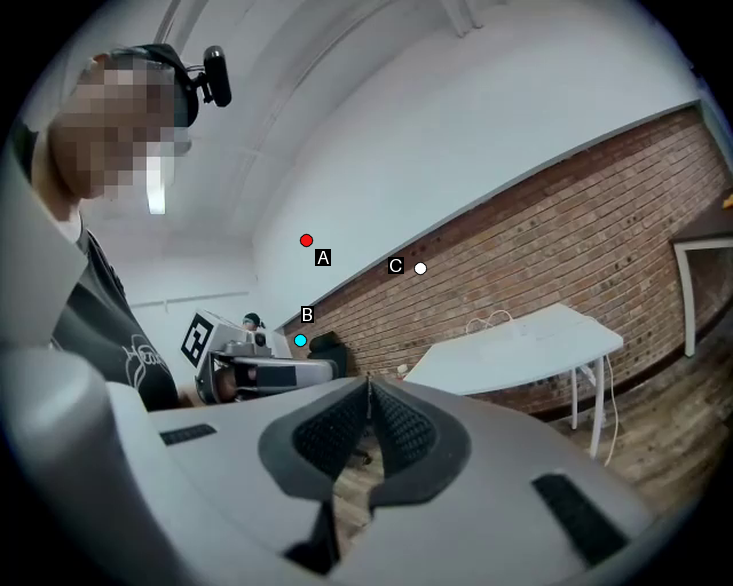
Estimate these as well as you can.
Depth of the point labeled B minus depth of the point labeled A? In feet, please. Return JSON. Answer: {"value_ft": 1.9}
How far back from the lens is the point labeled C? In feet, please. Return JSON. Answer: {"value_ft": 3.8}
